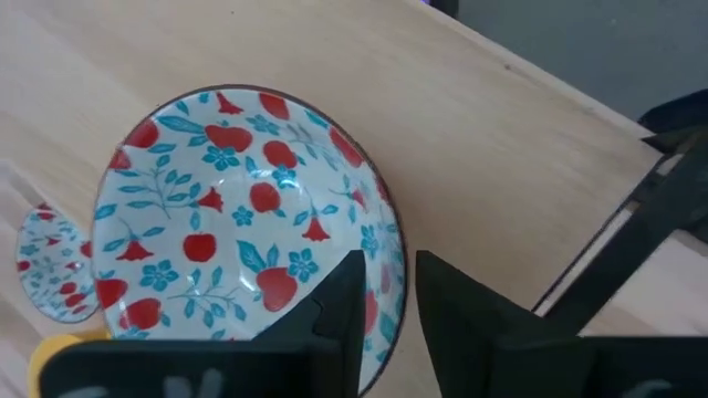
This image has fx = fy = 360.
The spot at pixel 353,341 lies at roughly 0.073 m from the camera.
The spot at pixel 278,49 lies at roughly 0.171 m from the camera.
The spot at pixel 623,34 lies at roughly 0.931 m from the camera.
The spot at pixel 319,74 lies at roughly 0.166 m from the camera.
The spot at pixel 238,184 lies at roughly 0.152 m from the camera.
